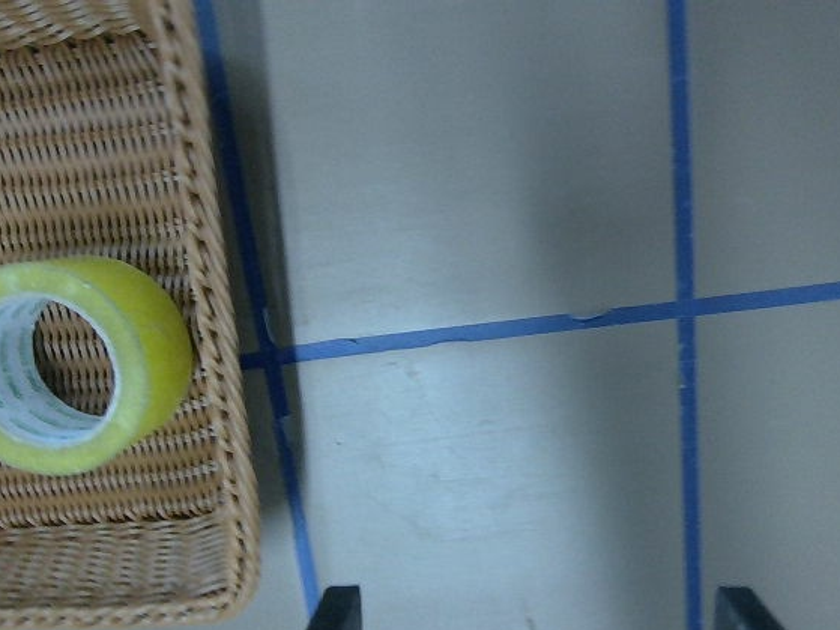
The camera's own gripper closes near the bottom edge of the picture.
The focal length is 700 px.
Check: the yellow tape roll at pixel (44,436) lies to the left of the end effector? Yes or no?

Yes

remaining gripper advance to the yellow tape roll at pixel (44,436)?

22.1 centimeters.

